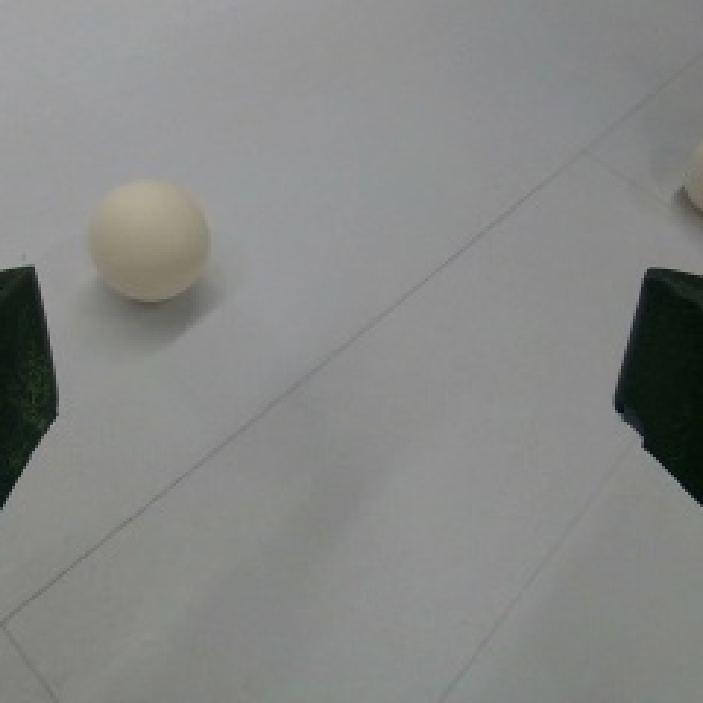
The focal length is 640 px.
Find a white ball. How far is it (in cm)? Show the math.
Location: (147, 229)
Edge pixels: (124, 189), (176, 294)
Span in the image = √((176 − 124)² + (294 − 189)²) = 117 px
Real span ≈ 3.7 cm
Depth = focal length × real span / span in the image = 640 × 3.7 / 117 = 20.2 cm
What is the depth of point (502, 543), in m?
0.19
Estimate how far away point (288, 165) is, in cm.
27.2
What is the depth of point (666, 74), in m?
0.35
